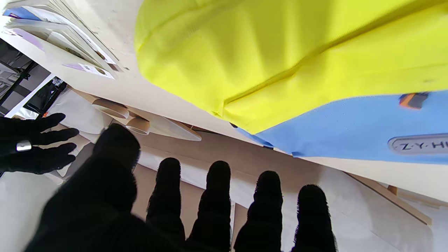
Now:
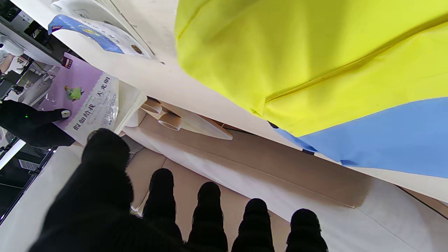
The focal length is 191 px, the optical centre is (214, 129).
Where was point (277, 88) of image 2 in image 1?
[234, 91]
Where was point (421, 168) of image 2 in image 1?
[349, 153]
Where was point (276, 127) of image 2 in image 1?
[236, 127]
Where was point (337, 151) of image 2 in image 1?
[288, 144]
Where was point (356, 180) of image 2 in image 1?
[310, 169]
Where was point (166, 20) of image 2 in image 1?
[128, 29]
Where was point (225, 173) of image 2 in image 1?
[196, 173]
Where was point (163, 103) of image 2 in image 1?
[131, 108]
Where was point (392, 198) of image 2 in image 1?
[339, 182]
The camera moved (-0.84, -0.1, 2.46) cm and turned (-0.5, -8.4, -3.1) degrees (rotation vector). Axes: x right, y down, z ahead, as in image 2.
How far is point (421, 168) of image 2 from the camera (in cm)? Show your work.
In image 1: (349, 153)
Lens distortion: too large to triangulate
Depth by eye ≈ 20.3 cm
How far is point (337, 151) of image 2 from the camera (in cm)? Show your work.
In image 1: (288, 144)
Lens distortion: small
Without the rotation = (288, 144) rotated by (0.5, 8.4, 3.1) degrees = (321, 148)
Parallax in x = 321 - 337 = -16 px
Pixels from centre = 321 - 214 = 107 px
Depth = (focal length × move right - pixels from centre × move ahead) / parallax = (191 × (-0.84) - 107 × 2.46) / (-16) = (-160.44 - 263.22) / (-16) = -423.66 / (-16) = 26.5 cm
